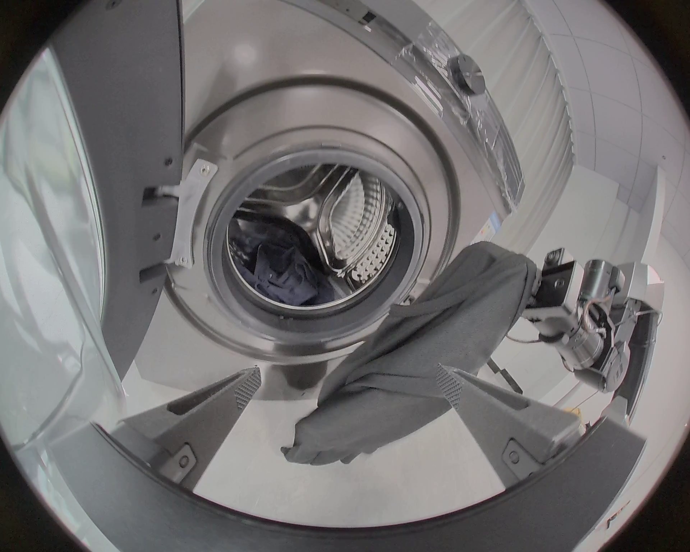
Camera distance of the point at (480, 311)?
136 millimeters
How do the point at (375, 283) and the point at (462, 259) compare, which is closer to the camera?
The point at (462, 259)
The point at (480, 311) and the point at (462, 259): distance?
56 millimeters
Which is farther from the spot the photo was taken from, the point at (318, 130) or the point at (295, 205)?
The point at (295, 205)
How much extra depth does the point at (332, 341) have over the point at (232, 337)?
88 millimeters
